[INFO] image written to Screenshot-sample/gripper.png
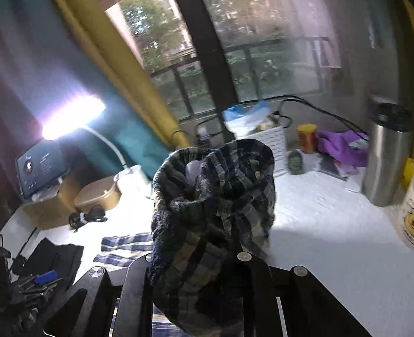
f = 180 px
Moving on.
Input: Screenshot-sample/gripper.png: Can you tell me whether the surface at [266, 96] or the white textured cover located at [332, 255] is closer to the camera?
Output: the white textured cover located at [332, 255]
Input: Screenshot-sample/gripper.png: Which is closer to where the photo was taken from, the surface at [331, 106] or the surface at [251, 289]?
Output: the surface at [251, 289]
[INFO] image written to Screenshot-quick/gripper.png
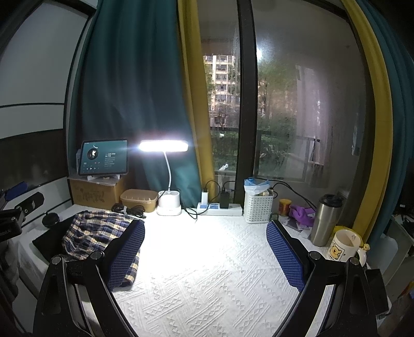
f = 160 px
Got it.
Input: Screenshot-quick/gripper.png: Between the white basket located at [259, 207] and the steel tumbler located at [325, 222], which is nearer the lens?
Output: the steel tumbler
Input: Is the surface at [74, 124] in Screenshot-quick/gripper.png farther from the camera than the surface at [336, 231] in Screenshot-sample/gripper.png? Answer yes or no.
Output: yes
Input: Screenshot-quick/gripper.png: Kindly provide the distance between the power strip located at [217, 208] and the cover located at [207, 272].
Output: 11.2 inches
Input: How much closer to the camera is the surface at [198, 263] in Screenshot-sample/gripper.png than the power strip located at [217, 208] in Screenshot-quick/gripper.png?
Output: 20.2 inches
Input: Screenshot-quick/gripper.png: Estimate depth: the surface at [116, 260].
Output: 2.7 inches
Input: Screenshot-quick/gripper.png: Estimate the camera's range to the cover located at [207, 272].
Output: 12.9 inches
